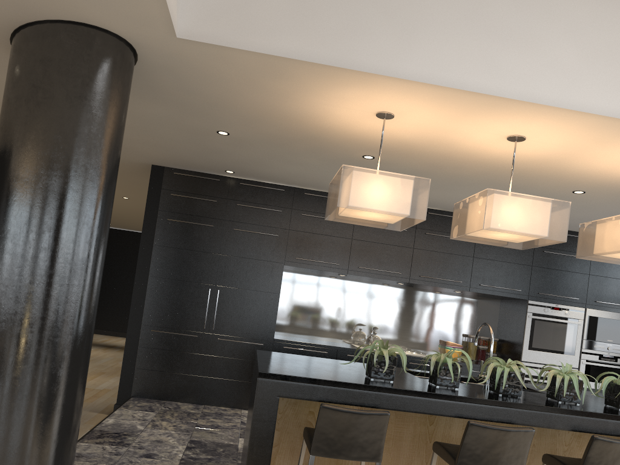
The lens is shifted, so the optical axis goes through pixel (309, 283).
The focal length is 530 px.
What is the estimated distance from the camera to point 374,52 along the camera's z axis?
9.52 feet

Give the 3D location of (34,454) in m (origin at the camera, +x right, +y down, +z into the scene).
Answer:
(-1.40, 0.87, 2.71)

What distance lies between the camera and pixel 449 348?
6.61 meters

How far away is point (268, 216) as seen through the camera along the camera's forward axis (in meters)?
5.91

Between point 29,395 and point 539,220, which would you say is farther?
point 539,220

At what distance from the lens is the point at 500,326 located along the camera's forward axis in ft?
22.3

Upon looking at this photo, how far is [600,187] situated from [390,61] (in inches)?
99.2

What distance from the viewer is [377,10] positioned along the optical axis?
2.91 meters

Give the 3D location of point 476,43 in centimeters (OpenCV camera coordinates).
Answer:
(92, -133, 297)

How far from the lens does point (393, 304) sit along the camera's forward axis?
22.1ft

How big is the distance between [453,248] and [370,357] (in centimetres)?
338

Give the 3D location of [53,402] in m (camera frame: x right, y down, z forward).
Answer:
(-1.32, 0.61, 2.76)

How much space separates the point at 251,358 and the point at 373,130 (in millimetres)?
3006

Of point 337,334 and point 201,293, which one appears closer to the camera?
point 201,293

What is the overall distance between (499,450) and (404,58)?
85.3 inches

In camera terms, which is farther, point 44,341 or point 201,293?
point 201,293

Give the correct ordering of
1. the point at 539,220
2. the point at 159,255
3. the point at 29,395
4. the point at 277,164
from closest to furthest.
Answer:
the point at 29,395, the point at 539,220, the point at 277,164, the point at 159,255

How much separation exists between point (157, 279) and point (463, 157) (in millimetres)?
3401

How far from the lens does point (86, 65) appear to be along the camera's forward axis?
9.13 ft

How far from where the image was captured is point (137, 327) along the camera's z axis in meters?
5.74

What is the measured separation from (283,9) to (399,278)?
368 centimetres

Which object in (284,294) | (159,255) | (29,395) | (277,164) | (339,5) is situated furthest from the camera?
(284,294)

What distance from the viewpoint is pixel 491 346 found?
3.51 metres
